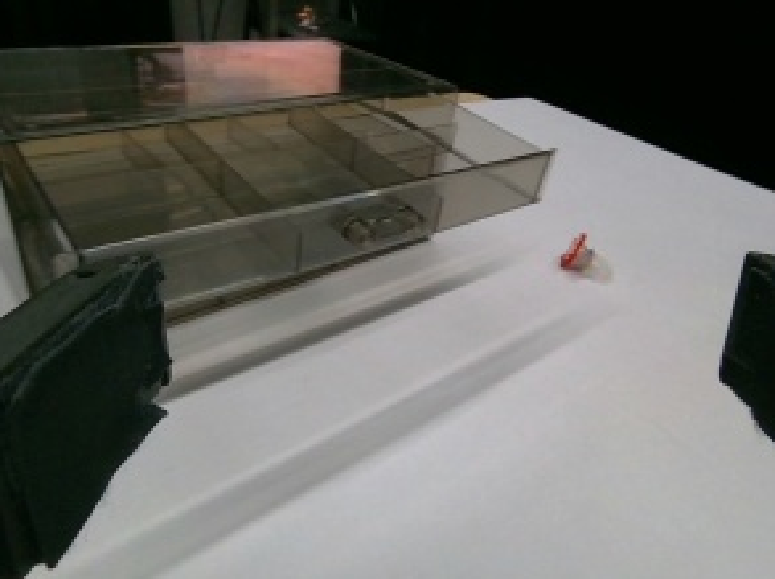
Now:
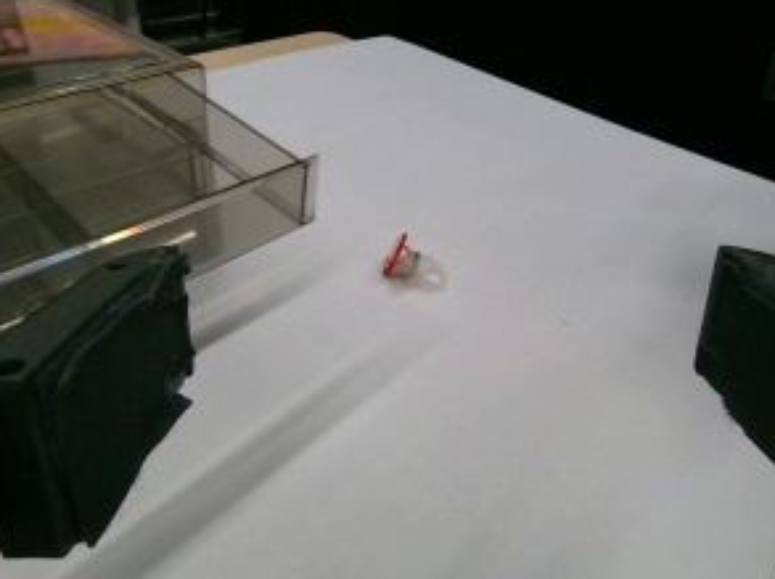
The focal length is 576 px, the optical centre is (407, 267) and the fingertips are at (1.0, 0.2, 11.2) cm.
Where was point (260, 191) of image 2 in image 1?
[496, 175]
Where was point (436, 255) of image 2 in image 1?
[605, 255]
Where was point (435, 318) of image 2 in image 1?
[606, 301]
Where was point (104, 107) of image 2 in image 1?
[354, 118]
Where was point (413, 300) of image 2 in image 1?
[587, 286]
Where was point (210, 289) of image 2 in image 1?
[418, 263]
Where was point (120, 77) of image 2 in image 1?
[379, 94]
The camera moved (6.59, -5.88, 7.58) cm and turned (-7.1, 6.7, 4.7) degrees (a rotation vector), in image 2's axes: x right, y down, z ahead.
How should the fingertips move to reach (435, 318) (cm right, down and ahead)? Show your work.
Same point in image 1: (606, 301)
Lens distortion: small
With the camera's turn undone = (606, 301) rotated by (7.1, -6.7, -4.7) degrees = (533, 216)
Parallax in y = 216 - 318 = -102 px
Pixels from centre = 216 - 267 = -51 px
Depth = (focal length * move down - pixels from centre * move ahead) / parallax = (576 * (-5.88) - (-51) * 7.58) / (-102) = (-3386.88 - (-386.58)) / (-102) = -3000.3 / (-102) = 29.4 cm
Right of the camera = (x - centre x) * depth / focal length = (435 - 407) * 29.4 / 576 = 1.4 cm
Down from the camera = (y - centre y) * depth / focal length = (318 - 267) * 29.4 / 576 = 2.6 cm
Offset = (right, down, depth) - fingertips = (1.4, 2.6, 29.4) - (1.0, 0.2, 11.2) = (0.4, 2.4, 18.2) cm
Would the fingertips close on that exact spot? no
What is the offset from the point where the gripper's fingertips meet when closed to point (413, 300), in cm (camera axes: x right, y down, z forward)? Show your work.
Same point in image 1: (587, 286)
Lens distortion: small
With the camera's turn undone = (587, 286) rotated by (7.1, -6.7, -4.7) degrees = (514, 203)
Parallax in x = 514 - 413 = 101 px
Pixels from centre = 514 - 407 = 107 px
Depth = (focal length * move right - pixels from centre * move ahead) / parallax = (576 * 6.59 - 107 * 7.58) / 101 = (3795.84 - 811.06) / 101 = 2984.78 / 101 = 29.6 cm
Right of the camera = (x - centre x) * depth / focal length = (413 - 407) * 29.6 / 576 = 0.3 cm
Down from the camera = (y - centre y) * depth / focal length = (300 - 267) * 29.6 / 576 = 1.7 cm
Offset = (right, down, depth) - fingertips = (0.3, 1.7, 29.6) - (1.0, 0.2, 11.2) = (-0.7, 1.5, 18.4) cm
Would the fingertips close on that exact spot? no
